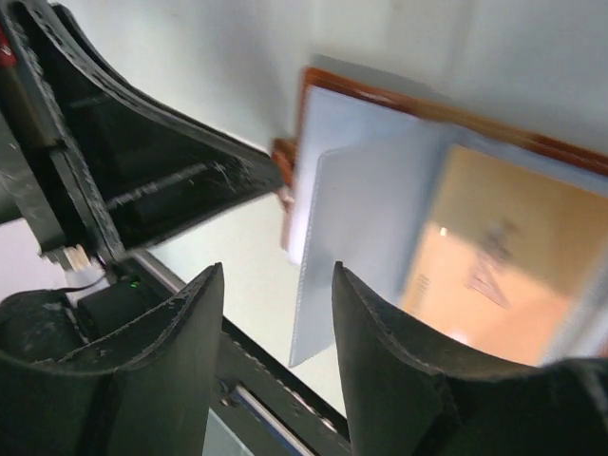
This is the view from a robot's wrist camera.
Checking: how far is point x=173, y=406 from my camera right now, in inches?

3 inches

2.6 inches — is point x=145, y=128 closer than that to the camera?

No

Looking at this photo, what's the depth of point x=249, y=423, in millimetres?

355 millimetres

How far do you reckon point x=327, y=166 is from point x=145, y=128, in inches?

3 inches

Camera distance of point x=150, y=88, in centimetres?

29 centimetres

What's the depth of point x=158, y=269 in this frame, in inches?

15 inches

